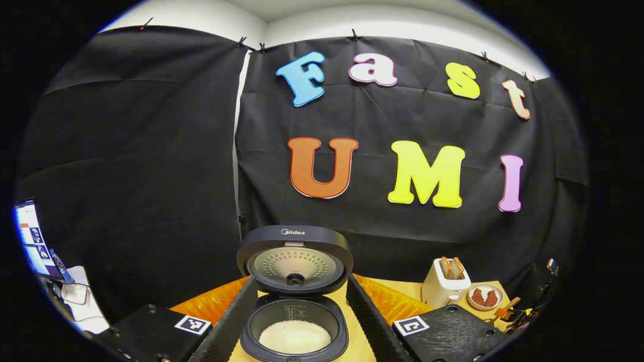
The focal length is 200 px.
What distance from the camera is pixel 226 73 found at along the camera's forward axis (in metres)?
0.685

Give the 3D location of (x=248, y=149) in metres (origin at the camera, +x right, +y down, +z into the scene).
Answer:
(-0.333, -0.171, 0.834)

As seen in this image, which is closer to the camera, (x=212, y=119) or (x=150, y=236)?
(x=150, y=236)

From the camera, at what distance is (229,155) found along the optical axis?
0.787 m

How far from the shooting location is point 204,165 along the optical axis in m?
0.682

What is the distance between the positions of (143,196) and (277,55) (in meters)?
0.950

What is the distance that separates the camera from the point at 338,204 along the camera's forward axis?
74.1 cm

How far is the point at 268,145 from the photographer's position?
2.697 feet

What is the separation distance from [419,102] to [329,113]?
368mm

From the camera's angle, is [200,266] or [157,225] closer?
[157,225]

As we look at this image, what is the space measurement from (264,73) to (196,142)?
1.719 ft

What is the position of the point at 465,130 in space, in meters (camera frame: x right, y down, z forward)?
(0.564, -0.238, 0.578)

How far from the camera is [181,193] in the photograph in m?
0.601

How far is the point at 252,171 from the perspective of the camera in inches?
33.05

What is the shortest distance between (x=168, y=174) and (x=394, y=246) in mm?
919

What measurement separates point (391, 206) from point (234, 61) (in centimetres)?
103.8

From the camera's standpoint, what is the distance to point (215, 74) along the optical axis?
640 mm

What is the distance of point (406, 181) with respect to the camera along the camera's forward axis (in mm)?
659

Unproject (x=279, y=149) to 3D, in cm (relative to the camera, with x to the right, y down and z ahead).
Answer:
(-18.4, -15.5, 81.3)

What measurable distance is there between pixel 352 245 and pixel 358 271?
0.143m
